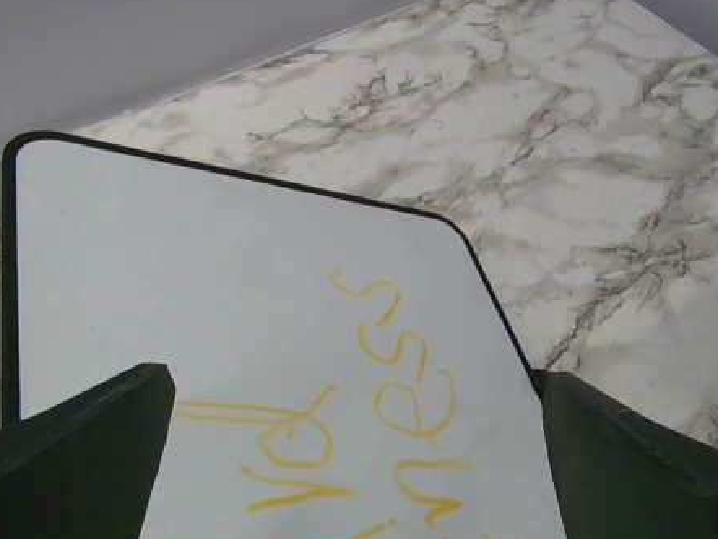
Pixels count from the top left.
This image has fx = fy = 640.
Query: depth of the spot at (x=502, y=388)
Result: 381 millimetres
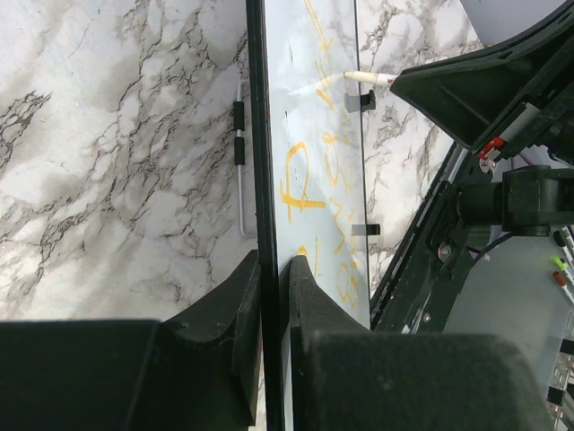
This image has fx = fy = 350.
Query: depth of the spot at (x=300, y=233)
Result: 156 millimetres
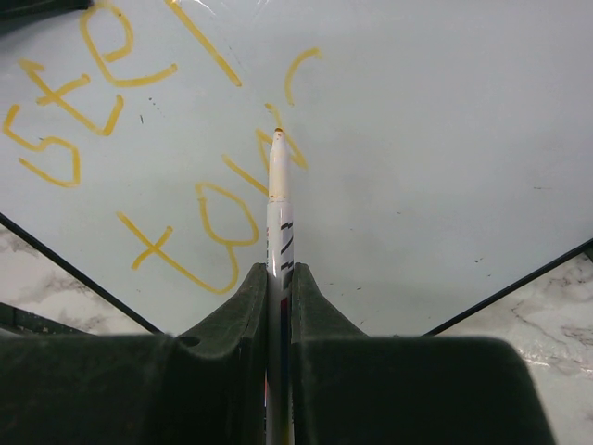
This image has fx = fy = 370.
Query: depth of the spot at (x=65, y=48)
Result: 185 millimetres
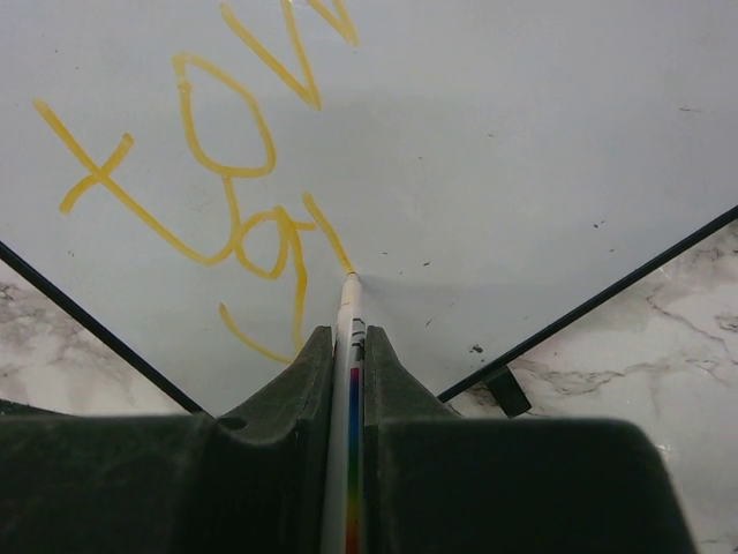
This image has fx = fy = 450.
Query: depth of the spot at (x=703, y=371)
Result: 217 millimetres
